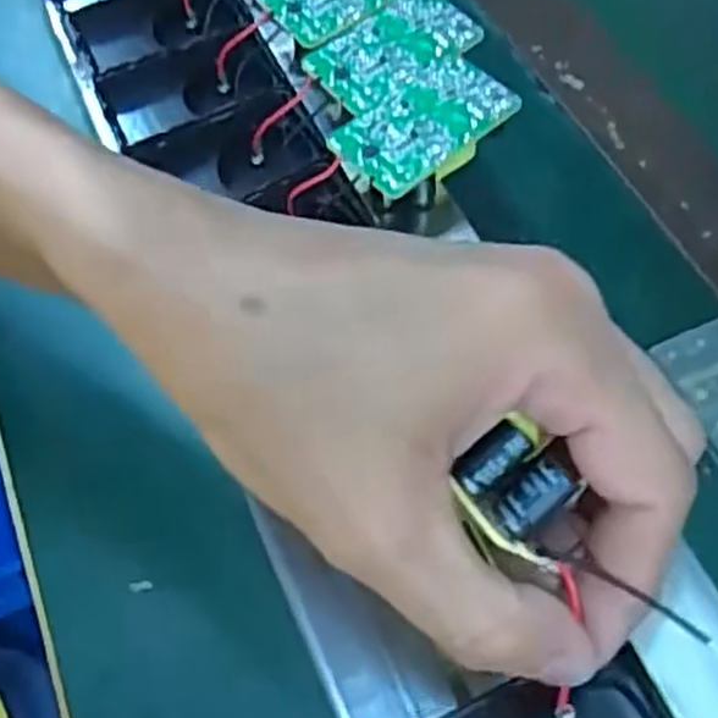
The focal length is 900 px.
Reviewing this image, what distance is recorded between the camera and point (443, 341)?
185mm

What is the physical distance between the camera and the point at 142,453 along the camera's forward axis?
0.41 metres

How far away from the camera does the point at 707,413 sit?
34.2 cm

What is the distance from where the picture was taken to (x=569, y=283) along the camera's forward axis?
18.6 centimetres

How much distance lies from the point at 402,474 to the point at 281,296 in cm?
4.5

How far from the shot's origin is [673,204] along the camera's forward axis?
40.5cm

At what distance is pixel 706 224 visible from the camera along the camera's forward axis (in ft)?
1.29

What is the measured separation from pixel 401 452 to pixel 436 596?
33mm

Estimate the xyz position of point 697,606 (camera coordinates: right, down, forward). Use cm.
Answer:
(9.4, 6.8, 25.1)

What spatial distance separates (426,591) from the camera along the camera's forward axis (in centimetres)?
19.2

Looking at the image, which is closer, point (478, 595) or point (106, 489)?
point (478, 595)

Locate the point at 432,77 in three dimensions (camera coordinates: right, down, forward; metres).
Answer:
(0.028, -0.104, 0.328)

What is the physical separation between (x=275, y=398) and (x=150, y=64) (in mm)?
240

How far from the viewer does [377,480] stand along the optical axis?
0.608 feet

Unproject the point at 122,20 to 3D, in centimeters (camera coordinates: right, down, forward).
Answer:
(-10.4, -15.1, 39.5)

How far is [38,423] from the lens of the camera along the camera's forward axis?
1.331 feet

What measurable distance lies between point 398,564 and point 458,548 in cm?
1.4

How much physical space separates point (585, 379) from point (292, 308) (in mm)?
62

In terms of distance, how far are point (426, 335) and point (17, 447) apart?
0.27m
